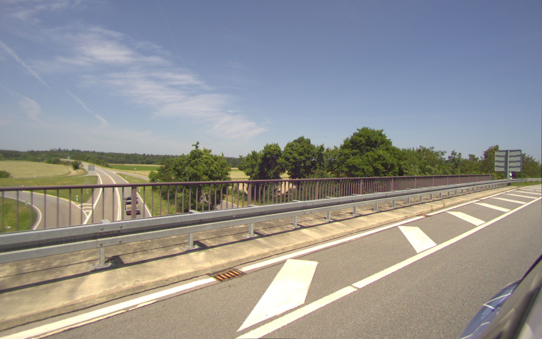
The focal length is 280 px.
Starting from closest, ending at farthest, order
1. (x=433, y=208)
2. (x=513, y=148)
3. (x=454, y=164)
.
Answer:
1. (x=433, y=208)
2. (x=513, y=148)
3. (x=454, y=164)

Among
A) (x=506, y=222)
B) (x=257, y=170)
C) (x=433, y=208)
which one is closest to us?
(x=506, y=222)

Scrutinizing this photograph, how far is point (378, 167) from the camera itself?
38002 mm

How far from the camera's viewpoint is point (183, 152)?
43.2 m

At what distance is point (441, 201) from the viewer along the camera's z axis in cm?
1212

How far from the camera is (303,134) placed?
52.6 metres

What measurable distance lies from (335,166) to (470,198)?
110ft

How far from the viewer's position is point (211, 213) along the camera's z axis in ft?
111

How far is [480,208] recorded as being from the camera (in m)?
10.8

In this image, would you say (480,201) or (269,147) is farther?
(269,147)

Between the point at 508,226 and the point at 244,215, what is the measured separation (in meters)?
36.7

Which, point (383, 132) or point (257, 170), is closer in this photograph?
point (383, 132)

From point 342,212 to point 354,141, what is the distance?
36.9 metres

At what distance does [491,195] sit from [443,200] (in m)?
6.04

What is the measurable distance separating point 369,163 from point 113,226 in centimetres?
3382

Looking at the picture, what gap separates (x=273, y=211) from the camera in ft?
146

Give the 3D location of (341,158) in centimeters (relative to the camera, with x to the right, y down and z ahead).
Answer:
(1198, -113, 4550)

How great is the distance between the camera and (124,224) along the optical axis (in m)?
34.3

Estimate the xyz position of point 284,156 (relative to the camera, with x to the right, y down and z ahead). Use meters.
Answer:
(3.22, -1.82, 51.83)

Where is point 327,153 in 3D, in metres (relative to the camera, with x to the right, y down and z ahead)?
(11.18, -2.22, 51.70)

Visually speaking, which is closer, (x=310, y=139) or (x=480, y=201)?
(x=480, y=201)

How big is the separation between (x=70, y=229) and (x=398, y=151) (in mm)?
42959

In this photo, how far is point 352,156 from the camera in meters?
40.9
